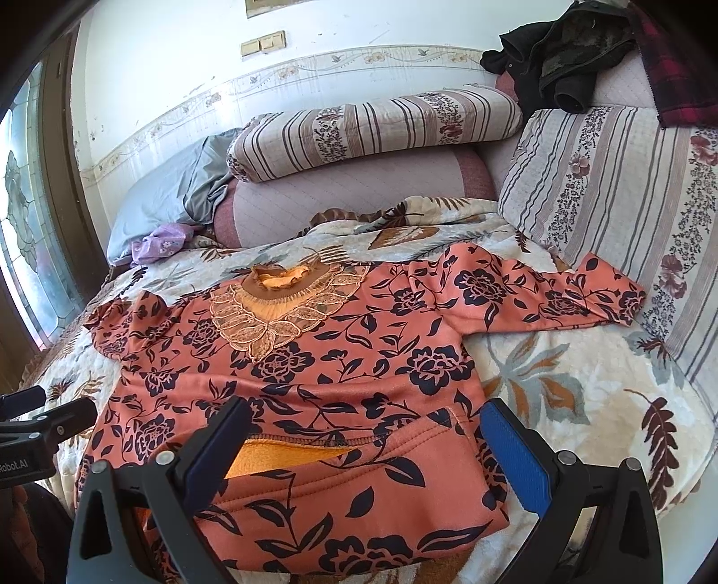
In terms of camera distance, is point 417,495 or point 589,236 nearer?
point 417,495

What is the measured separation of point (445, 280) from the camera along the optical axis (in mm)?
359

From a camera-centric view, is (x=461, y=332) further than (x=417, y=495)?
Yes

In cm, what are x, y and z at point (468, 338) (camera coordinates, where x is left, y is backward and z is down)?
(-11.6, -28.6, 2.4)

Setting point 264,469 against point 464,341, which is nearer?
point 264,469

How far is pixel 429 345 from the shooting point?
0.273 meters

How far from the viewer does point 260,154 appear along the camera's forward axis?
21.13 inches

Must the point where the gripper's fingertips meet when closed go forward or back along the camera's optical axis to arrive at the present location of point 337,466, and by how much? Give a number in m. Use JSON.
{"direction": "forward", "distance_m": 0.027}

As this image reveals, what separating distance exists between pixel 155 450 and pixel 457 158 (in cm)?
83.1

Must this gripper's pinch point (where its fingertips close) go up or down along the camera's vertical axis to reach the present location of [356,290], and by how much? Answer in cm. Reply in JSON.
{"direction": "up", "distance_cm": 7.3}

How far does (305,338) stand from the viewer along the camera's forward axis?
12.90 inches

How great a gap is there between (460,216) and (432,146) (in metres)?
0.221

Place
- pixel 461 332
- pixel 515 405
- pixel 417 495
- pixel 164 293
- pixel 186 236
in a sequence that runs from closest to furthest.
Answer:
pixel 417 495, pixel 515 405, pixel 461 332, pixel 164 293, pixel 186 236

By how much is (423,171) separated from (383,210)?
164 millimetres

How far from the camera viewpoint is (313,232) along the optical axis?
2.107 feet

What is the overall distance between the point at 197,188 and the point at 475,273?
2.557ft

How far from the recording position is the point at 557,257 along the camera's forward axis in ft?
1.347

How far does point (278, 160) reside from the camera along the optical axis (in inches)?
22.03

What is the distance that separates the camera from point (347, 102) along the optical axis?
2.348 feet

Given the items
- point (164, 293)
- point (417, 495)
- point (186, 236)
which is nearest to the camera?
point (417, 495)

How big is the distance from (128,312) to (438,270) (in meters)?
0.659

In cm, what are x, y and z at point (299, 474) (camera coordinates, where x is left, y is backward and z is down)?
(3.7, -14.4, 9.4)

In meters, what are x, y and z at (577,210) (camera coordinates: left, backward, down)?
(-0.382, -0.355, -0.188)

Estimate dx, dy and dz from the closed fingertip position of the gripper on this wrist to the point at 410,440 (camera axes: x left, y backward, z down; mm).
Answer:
(-31, -41, 47)

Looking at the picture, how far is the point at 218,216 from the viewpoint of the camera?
0.683 metres

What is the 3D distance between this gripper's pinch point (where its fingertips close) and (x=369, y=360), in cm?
15.4

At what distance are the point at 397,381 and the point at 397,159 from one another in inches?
23.32
